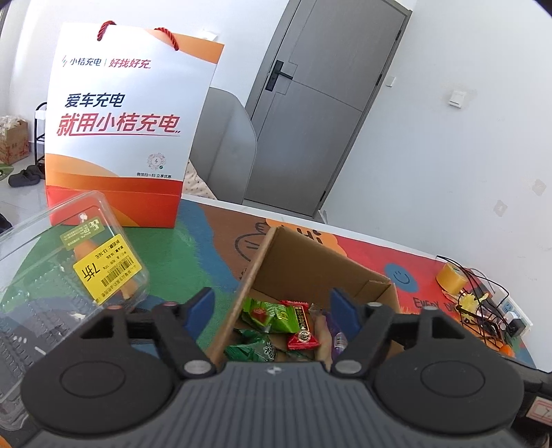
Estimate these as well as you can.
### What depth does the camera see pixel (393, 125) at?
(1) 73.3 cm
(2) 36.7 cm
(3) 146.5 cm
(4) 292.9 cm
3

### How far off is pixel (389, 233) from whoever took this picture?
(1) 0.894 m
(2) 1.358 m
2

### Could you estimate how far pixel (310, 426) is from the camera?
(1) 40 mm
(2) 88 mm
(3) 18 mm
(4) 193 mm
1

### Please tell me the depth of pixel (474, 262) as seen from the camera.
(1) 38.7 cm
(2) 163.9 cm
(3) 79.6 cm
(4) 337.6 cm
3

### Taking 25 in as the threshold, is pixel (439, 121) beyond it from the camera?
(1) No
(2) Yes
2

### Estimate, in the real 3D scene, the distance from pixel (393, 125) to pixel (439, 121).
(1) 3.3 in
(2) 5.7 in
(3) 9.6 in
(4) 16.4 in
4

